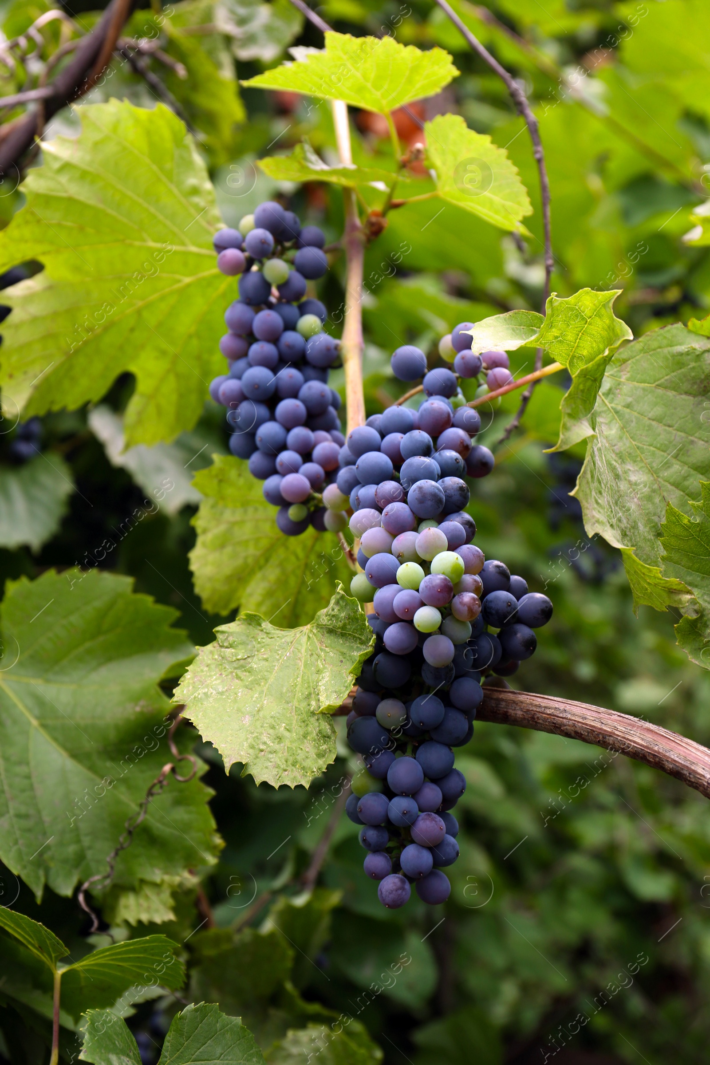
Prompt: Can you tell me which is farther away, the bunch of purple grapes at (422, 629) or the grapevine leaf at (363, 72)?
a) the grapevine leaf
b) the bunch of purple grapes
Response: a)

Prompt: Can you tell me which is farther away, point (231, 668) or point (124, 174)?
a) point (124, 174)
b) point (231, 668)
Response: a)

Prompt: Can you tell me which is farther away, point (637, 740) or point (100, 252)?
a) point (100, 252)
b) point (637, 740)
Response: a)

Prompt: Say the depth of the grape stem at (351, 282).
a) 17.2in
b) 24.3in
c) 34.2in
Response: a)

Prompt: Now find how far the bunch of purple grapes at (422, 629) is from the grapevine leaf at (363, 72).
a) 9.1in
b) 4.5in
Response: a)

